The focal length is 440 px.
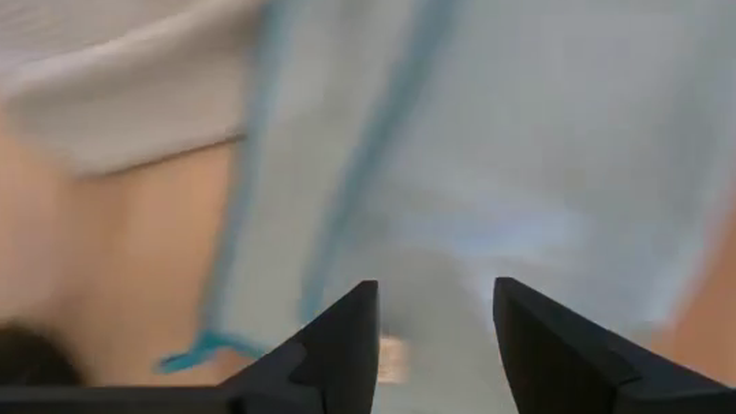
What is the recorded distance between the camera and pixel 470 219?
17.3 cm

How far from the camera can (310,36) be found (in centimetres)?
17.1

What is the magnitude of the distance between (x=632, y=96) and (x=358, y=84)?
102mm

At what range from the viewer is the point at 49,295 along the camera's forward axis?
0.739 feet

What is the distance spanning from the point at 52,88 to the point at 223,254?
0.309 feet

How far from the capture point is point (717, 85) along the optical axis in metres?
0.148

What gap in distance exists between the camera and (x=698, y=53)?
0.149 meters

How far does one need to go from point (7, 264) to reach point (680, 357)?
30.9cm

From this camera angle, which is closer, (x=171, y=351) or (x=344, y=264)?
(x=344, y=264)

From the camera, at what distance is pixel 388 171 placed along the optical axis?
17.9cm

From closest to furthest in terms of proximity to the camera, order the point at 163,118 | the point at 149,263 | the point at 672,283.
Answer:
the point at 672,283, the point at 163,118, the point at 149,263

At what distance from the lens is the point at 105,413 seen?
36mm

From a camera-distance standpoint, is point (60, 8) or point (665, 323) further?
point (60, 8)

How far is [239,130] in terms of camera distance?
18.6 cm

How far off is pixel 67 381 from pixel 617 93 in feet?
0.909

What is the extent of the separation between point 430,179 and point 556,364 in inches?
4.37

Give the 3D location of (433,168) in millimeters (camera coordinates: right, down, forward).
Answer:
(26, -15, 174)

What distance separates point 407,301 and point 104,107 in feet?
0.485

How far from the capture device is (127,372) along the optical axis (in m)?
0.220

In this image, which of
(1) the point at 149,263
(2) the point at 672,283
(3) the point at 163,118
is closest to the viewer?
(2) the point at 672,283

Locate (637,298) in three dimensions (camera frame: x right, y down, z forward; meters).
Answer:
(0.103, 0.035, 0.161)

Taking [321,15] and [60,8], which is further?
[60,8]

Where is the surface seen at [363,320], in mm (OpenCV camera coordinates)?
(-1, 21, 83)
